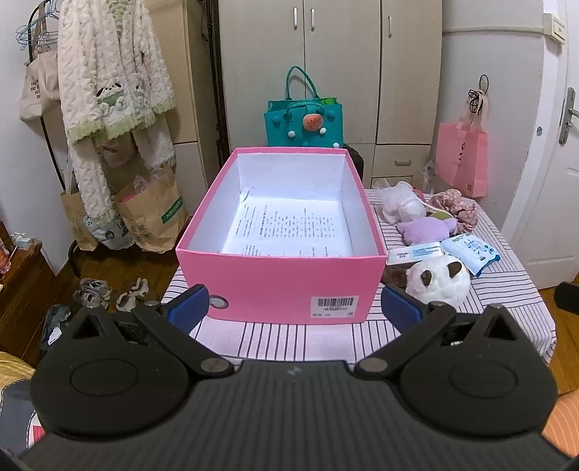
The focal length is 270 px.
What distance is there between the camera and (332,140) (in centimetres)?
102.0

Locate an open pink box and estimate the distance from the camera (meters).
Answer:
(279, 279), 0.254 meters

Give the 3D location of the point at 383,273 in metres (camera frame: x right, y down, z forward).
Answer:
(0.124, 0.068, 0.346)

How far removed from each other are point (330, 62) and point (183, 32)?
67.8 centimetres

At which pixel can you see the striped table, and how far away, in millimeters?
[289,337], 287 millimeters

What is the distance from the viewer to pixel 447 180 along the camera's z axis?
1056 millimetres

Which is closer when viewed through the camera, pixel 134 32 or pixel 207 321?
pixel 207 321

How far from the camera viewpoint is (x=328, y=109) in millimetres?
943

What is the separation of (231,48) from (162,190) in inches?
26.71

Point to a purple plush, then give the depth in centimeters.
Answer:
(427, 230), 38.9 centimeters

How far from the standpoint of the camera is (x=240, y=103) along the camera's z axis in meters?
1.057

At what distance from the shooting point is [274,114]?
927mm

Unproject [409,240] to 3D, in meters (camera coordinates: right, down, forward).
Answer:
(0.186, 0.027, 0.401)

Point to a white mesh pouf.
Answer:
(401, 207)

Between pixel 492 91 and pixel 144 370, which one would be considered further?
pixel 492 91

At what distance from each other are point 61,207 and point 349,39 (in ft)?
5.452

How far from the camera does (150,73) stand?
0.875 metres

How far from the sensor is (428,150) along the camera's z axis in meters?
1.298

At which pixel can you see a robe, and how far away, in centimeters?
[109, 83], 66.2 centimeters

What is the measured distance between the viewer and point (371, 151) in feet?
4.174

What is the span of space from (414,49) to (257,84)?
0.759 m

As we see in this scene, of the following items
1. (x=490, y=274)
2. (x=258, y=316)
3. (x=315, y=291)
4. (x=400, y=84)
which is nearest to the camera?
(x=315, y=291)
